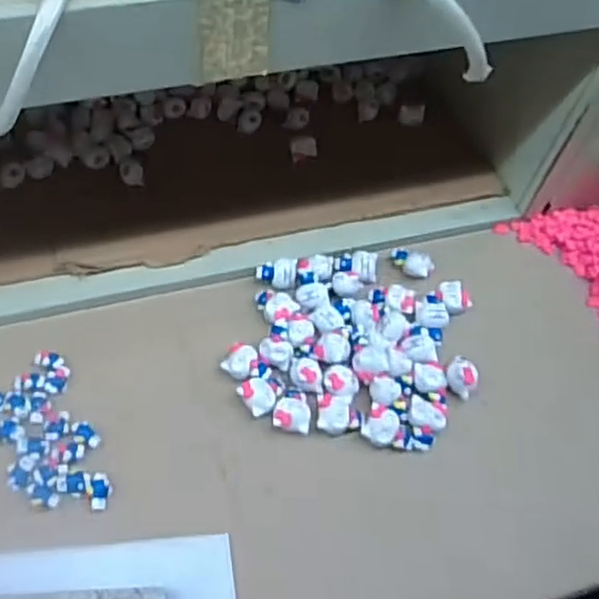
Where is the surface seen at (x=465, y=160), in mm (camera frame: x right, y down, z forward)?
(157, -138, 654)

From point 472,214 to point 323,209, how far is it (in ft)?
0.44

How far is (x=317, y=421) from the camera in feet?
1.62

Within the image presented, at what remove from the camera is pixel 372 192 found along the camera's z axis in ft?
2.05

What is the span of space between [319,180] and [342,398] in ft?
0.71

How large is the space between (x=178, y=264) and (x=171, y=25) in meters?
0.25

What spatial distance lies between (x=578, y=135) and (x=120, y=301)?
0.39 metres

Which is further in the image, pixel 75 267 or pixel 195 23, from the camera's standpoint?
pixel 75 267

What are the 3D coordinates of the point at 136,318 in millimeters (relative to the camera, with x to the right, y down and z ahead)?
(-133, 14, 529)

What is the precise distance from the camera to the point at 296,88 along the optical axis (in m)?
0.67

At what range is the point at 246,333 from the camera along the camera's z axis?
1.738 feet

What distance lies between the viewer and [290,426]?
0.48 meters

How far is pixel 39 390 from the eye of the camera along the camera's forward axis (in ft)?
1.56

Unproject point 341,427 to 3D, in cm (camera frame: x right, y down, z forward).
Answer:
(2.6, 8.6, 49.3)

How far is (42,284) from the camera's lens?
0.51m

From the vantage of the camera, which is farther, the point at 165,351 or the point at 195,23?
the point at 165,351

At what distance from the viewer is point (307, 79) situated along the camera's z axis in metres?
0.67

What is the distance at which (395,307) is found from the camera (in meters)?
0.55

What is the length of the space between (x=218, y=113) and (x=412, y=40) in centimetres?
28.9

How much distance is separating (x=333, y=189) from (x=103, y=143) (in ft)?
0.72
